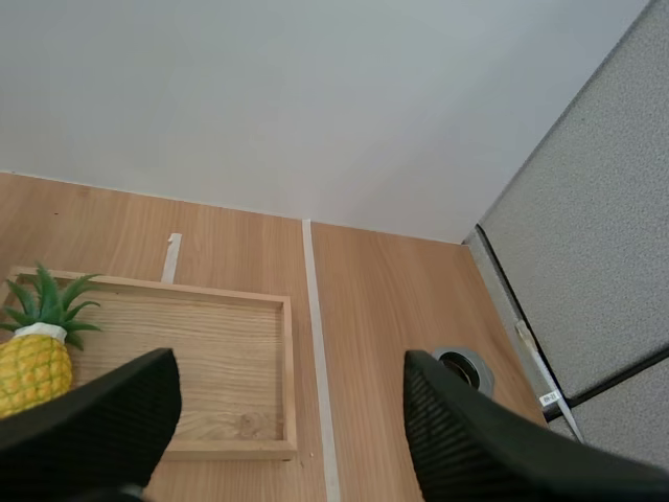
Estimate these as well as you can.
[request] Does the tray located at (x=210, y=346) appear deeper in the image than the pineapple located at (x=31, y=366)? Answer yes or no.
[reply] yes
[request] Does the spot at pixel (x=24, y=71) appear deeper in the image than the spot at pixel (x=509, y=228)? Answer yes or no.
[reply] no
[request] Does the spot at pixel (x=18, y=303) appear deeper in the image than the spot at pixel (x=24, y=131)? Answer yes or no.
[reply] no
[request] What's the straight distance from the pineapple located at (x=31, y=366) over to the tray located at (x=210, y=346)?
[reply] approximately 14.5 cm
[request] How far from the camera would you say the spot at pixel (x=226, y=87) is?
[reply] approximately 41.5 cm
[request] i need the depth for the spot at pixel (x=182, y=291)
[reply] approximately 40.7 cm
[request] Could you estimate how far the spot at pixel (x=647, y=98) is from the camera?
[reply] approximately 40.2 cm
